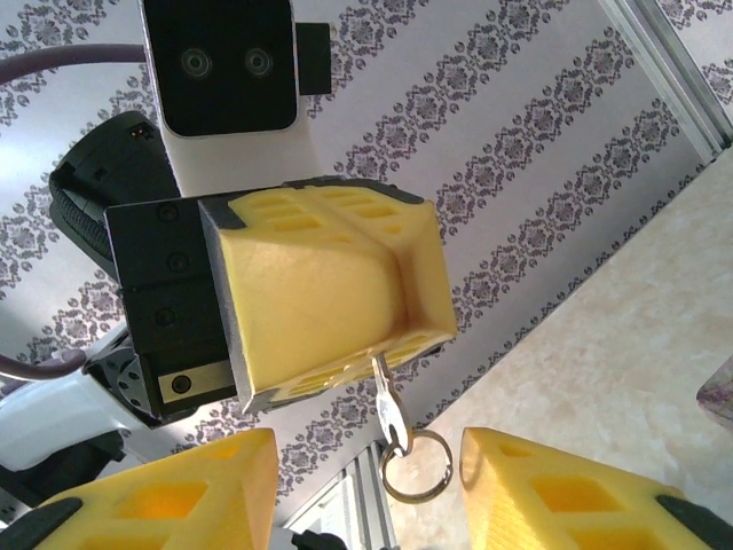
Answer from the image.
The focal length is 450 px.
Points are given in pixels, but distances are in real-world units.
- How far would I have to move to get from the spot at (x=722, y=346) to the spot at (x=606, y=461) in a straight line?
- 157 mm
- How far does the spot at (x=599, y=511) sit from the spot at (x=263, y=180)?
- 129 mm
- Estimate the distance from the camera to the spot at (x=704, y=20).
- 585 mm
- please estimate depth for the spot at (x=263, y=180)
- 151 mm
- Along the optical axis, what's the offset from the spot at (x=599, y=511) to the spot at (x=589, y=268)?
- 674 mm
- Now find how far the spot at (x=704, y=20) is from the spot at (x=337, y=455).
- 827 mm
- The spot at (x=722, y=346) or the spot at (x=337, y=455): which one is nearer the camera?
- the spot at (x=722, y=346)
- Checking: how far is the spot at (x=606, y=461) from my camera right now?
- 433 mm
